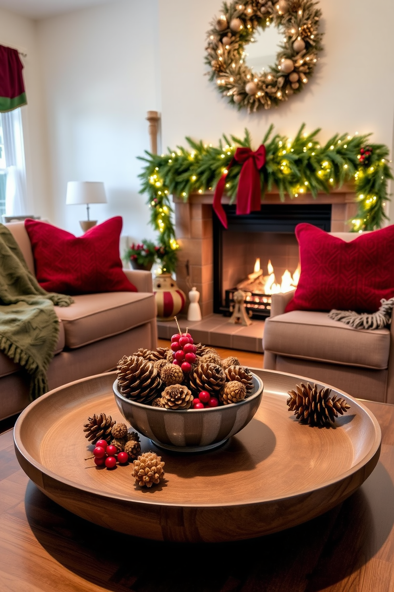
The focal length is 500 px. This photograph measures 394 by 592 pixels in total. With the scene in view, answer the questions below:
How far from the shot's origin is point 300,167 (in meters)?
3.12

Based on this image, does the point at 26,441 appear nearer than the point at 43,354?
Yes

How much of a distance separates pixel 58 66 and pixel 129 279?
3003 millimetres

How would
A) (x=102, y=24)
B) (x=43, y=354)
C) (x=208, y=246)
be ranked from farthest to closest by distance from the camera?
(x=102, y=24)
(x=208, y=246)
(x=43, y=354)

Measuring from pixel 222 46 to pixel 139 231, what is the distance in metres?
1.79

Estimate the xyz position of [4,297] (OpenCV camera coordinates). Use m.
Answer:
(-0.91, 0.01, 2.38)

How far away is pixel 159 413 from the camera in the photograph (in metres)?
0.93

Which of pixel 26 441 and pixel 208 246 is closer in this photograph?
pixel 26 441

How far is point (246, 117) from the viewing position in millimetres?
3412

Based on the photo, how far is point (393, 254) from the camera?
2.34 m

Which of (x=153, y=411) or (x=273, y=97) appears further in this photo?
(x=273, y=97)

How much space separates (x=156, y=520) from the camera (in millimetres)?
744

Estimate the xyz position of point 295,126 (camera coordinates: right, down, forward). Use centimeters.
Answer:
(64, -110, 326)

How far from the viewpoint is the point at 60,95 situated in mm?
4922

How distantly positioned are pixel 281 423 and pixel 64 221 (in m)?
4.39

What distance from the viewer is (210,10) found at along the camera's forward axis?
3.44m

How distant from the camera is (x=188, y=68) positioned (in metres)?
3.60

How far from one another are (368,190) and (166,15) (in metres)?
1.98

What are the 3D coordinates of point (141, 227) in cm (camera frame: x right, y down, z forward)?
(-50, -62, 458)

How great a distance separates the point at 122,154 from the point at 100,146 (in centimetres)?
29

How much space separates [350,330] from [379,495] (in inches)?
49.4

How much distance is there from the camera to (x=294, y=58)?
10.2 feet

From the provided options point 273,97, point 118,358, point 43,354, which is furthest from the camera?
point 273,97
